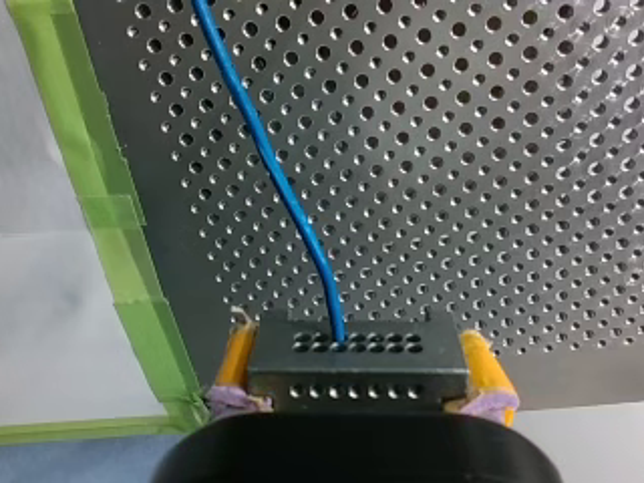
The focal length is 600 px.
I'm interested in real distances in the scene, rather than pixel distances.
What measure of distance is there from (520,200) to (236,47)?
209mm

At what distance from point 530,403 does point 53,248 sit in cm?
40.0

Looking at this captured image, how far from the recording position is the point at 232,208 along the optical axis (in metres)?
0.430

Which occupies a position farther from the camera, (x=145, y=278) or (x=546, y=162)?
(x=145, y=278)

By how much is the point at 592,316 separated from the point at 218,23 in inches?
13.18

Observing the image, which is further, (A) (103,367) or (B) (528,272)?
(A) (103,367)

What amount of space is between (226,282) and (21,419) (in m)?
0.270

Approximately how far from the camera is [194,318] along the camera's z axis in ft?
1.594

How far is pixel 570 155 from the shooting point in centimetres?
38.7

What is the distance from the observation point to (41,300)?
495 millimetres

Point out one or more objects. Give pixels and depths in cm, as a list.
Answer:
- dark perforated connector block (355,379): 11.4 cm
- grey table (574,151): 38.5 cm

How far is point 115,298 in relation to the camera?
482 millimetres

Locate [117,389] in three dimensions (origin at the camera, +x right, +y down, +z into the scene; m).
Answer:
(-0.179, 0.130, 0.540)

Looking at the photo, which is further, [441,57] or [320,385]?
[441,57]

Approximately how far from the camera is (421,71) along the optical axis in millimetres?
372

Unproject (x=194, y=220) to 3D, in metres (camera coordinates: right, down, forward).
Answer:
(-0.091, -0.015, 0.439)

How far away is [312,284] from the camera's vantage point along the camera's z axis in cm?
45.9

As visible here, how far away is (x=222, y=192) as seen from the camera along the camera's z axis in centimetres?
42.4
